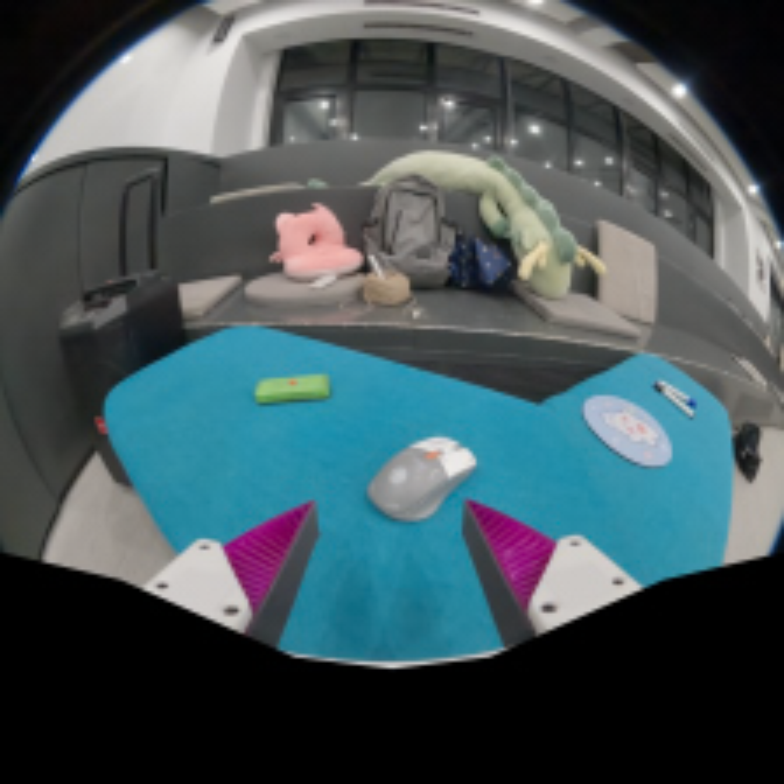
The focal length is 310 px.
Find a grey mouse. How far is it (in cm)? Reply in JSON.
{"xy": [418, 481], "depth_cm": 27.5}
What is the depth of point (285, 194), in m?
1.008
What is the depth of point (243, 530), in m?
0.247
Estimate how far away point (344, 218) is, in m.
1.084
